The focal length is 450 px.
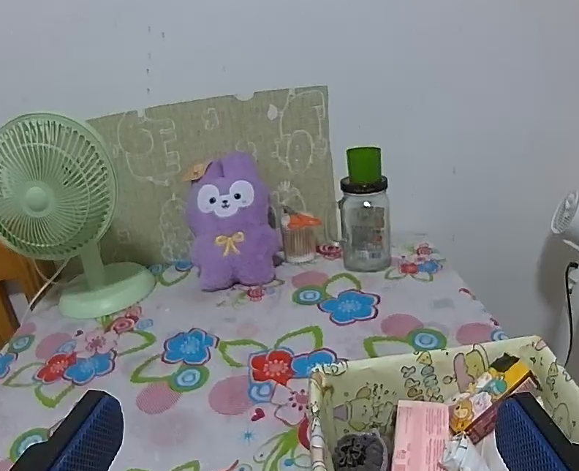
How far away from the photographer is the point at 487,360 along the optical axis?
330 mm

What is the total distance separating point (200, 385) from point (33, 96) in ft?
1.992

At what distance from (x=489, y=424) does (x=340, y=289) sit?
38.5 cm

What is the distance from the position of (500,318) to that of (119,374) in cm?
79.1

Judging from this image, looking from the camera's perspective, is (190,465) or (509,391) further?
(190,465)

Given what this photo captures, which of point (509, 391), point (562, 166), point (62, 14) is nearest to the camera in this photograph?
point (509, 391)

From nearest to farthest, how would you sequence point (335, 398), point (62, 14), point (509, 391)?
point (509, 391) < point (335, 398) < point (62, 14)

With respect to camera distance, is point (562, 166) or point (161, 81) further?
point (562, 166)

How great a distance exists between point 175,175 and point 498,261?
65.8 centimetres

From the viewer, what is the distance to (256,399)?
44.8cm

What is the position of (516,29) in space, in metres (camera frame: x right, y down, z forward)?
(0.416, -0.393, 0.703)

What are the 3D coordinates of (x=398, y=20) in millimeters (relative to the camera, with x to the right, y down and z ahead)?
(182, -374, 700)

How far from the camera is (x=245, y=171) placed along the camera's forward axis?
0.737 m

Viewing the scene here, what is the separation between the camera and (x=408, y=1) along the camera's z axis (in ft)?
2.256

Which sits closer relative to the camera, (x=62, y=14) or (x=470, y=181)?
(x=62, y=14)

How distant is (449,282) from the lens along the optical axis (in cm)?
63.5

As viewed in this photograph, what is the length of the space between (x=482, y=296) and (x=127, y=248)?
2.387ft

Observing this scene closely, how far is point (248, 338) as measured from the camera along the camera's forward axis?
0.560 metres

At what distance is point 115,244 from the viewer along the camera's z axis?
81.4 centimetres

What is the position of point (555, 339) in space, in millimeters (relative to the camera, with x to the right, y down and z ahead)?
(654, 248, 948)

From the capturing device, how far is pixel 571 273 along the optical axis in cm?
71.6

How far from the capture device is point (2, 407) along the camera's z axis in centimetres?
45.2

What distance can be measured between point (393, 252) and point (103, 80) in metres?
0.587
